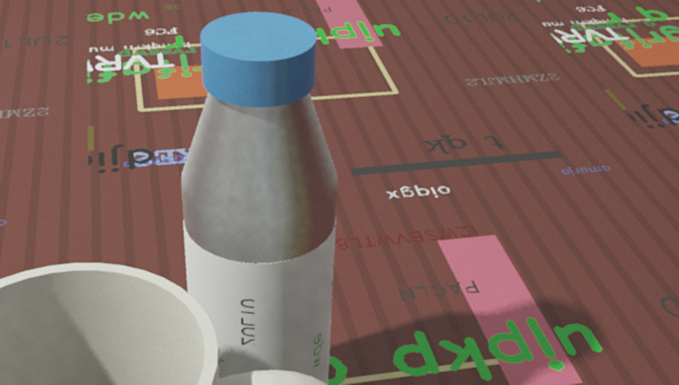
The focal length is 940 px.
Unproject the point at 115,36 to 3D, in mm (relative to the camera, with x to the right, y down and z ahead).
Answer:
(-136, -95, 571)

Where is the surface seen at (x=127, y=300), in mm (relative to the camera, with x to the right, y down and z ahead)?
(-56, 28, 248)

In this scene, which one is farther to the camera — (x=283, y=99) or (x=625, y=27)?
(x=625, y=27)

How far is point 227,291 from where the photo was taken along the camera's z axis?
26.5cm

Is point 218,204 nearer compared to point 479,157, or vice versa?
point 218,204

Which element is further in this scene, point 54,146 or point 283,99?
point 54,146

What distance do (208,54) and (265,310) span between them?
0.08 metres

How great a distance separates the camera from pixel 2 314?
0.24 m

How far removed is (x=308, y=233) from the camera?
0.26 meters

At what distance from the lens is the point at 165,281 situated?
9.49 inches

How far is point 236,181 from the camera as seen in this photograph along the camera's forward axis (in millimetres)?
247

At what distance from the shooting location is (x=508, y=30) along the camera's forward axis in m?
0.60

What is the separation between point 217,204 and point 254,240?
0.01m

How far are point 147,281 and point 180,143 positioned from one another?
23.7 centimetres

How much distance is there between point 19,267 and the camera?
0.39 metres

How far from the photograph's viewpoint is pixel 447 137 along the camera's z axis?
0.49 meters

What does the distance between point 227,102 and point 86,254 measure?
180 millimetres
